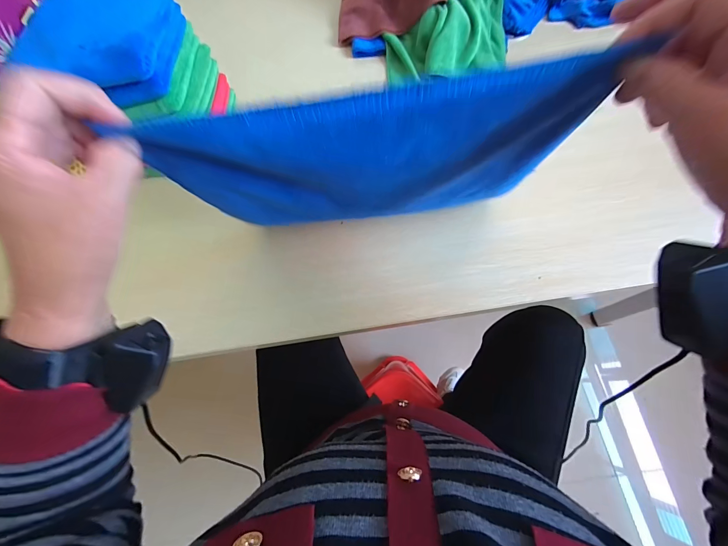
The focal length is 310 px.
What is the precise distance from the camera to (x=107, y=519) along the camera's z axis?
23.3 cm

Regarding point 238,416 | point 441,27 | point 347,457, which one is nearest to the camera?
point 347,457

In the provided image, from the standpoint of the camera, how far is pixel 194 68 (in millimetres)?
449

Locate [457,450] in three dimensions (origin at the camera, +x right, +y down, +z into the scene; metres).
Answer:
(0.072, 0.136, 0.237)

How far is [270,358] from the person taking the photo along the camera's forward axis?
0.531 m

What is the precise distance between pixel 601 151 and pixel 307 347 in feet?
1.763

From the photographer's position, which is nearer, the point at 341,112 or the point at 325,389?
the point at 341,112

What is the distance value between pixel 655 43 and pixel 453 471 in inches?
11.11

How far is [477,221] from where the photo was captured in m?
0.441

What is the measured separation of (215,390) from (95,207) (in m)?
0.543

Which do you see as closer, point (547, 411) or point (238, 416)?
point (547, 411)

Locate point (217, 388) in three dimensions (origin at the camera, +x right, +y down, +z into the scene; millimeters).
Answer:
(-292, 228, 613)

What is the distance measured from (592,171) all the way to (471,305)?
0.260 m

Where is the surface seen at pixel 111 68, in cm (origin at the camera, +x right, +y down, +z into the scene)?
(-27.7, -22.4, 33.9)

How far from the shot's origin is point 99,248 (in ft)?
0.572

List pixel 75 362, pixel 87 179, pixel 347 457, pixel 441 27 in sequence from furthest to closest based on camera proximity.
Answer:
pixel 441 27 > pixel 347 457 > pixel 75 362 > pixel 87 179

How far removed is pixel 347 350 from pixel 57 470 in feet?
3.121

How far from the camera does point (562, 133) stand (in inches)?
9.33

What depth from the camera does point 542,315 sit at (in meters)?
0.545

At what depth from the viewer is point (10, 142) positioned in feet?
0.472

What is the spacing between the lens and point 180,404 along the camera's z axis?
574 mm

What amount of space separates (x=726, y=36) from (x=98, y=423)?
424 millimetres

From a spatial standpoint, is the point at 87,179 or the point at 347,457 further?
the point at 347,457
